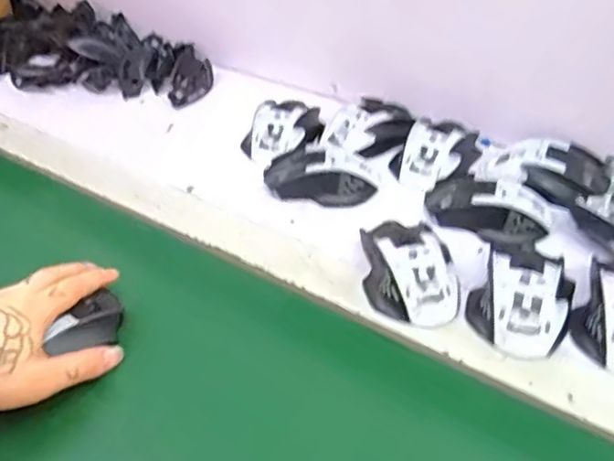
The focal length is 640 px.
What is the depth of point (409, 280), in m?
0.504
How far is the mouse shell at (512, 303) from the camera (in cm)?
48.4
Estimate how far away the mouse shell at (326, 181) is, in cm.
63.0
